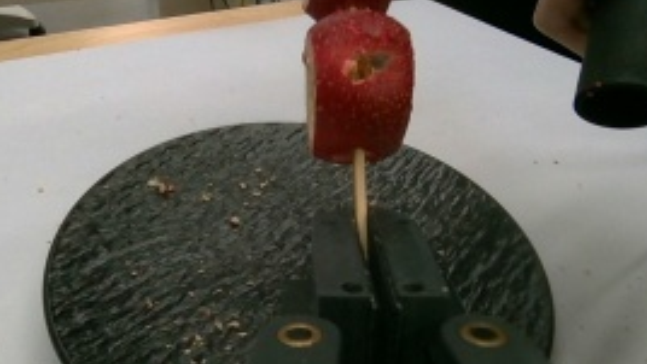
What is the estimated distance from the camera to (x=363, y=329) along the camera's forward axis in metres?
0.077

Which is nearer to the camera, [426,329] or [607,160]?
[426,329]

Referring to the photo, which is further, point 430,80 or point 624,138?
point 430,80

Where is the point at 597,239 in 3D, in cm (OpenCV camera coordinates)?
(15.0, 3.2, 29.0)

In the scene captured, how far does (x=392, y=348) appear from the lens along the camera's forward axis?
0.252 feet

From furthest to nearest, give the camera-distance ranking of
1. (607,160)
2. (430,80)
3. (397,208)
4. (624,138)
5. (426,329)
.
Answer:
(430,80) → (624,138) → (607,160) → (397,208) → (426,329)

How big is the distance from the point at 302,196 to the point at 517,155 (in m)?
0.165

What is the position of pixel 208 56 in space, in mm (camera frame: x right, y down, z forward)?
(-94, -102, 435)

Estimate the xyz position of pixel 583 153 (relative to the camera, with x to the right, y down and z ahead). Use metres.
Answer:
(0.179, -0.019, 0.368)

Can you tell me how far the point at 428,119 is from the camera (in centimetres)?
38.6

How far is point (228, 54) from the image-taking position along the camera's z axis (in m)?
0.442

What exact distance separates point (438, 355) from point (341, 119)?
46mm

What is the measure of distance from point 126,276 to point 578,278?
214 mm

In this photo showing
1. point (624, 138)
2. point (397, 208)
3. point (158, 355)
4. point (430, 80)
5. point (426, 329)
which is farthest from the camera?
point (430, 80)

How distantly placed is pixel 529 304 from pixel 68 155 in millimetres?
255

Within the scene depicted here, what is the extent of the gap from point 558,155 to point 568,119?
2.47 inches

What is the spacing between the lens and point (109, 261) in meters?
0.212

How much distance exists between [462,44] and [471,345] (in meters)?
0.493

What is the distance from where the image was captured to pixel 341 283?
0.263 ft

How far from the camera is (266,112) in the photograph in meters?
0.366

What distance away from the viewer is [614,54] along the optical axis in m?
0.145

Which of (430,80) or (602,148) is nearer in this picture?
(602,148)

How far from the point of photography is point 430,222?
0.864ft
